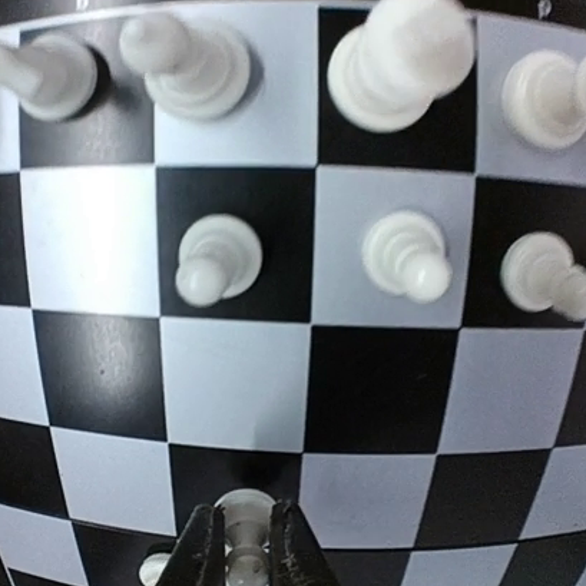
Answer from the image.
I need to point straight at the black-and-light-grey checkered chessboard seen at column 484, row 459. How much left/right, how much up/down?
right: 57 mm / up: 3 mm
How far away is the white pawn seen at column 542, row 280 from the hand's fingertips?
76 mm
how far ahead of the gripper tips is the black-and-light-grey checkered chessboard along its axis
12 mm
